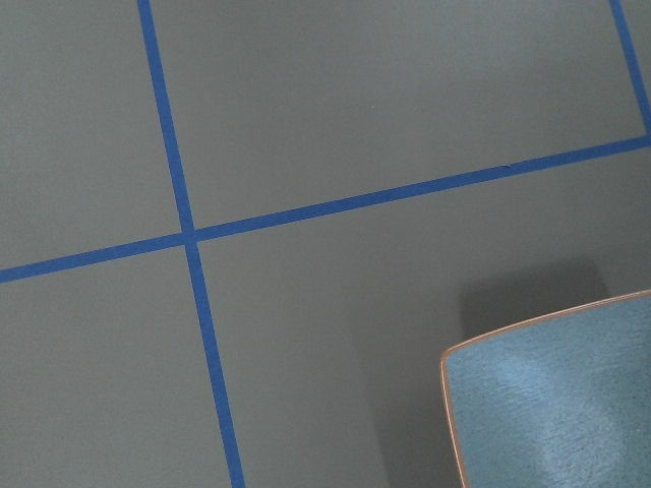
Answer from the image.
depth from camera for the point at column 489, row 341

32.3 centimeters

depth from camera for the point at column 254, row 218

38.2 centimeters

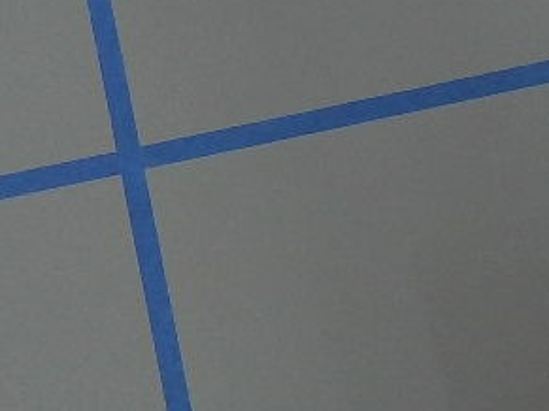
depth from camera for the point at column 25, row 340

38.6 centimeters

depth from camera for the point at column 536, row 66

37.6 centimeters

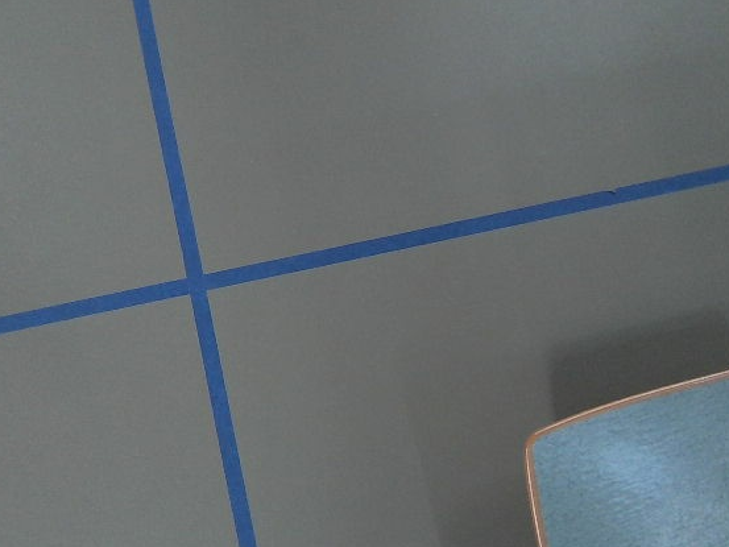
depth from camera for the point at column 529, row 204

39.2 centimeters

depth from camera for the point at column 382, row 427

37.1 centimeters

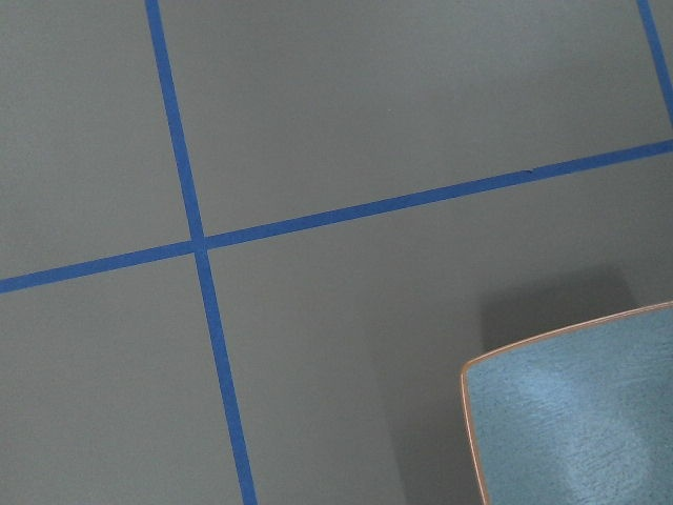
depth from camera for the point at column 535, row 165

39.6 centimeters

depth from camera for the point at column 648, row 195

39.8 centimeters

